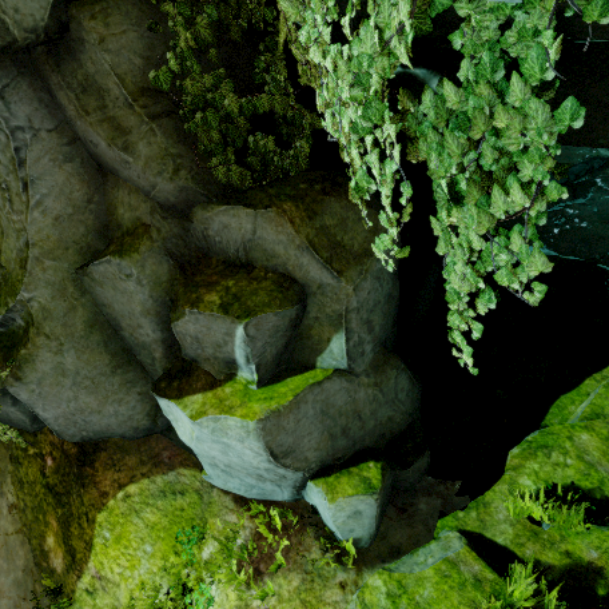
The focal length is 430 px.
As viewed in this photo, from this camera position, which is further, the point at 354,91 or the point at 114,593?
the point at 114,593

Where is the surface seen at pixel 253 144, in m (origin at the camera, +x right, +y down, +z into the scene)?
(-0.67, -2.07, 5.52)

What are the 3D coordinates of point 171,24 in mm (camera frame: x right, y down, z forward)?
(-1487, -3132, 4765)

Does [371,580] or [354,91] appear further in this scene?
[371,580]

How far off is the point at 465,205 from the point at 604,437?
5989 millimetres

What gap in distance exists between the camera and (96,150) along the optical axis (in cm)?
558

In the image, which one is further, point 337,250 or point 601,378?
point 601,378

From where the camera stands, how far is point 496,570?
559 cm

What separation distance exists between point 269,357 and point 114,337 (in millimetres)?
2480

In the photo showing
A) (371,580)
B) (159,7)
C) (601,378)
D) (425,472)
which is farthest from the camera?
(601,378)

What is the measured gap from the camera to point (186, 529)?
22.5 feet

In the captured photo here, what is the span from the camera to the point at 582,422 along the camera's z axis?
7253 mm

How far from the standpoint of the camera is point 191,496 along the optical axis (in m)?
6.94

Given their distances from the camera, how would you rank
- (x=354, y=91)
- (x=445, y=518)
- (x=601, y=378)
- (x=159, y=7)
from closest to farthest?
1. (x=354, y=91)
2. (x=159, y=7)
3. (x=445, y=518)
4. (x=601, y=378)

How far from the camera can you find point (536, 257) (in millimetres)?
2934

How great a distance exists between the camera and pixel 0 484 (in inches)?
297

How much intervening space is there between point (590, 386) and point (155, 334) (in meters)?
7.85

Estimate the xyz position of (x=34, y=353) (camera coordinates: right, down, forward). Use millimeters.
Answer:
(-3963, 712, 6279)

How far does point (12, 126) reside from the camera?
5422 millimetres

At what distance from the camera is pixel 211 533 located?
666cm

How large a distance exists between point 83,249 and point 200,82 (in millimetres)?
2842

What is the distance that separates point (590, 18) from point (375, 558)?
6562 mm

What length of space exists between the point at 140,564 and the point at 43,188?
583 cm
